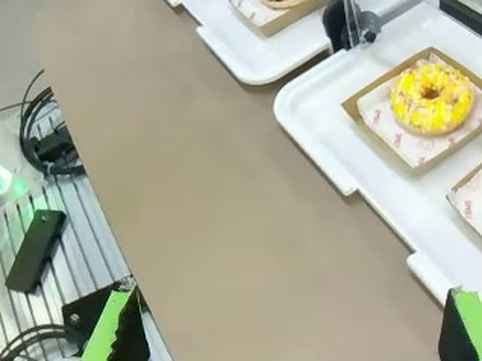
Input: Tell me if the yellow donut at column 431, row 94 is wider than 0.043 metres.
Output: Yes
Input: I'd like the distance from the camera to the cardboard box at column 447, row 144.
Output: ~0.574 metres
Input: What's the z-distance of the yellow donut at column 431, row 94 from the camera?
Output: ~0.618 metres
